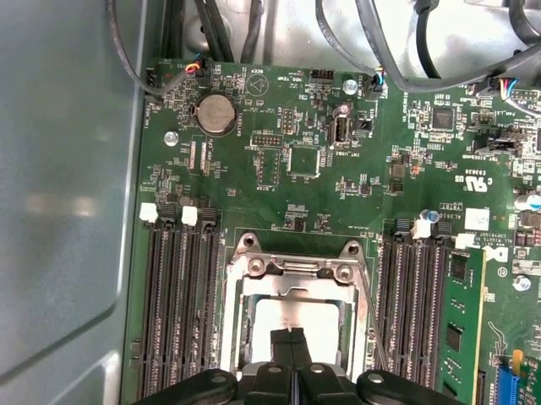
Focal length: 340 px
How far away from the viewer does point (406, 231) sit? 16.2 cm
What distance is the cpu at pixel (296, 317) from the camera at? 17.2 cm
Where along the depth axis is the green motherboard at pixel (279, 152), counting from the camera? 18.1 cm
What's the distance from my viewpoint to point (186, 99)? 18.2 cm
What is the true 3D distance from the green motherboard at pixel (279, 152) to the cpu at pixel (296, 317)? 8.7 cm
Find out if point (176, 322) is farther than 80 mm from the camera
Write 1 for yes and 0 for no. 1
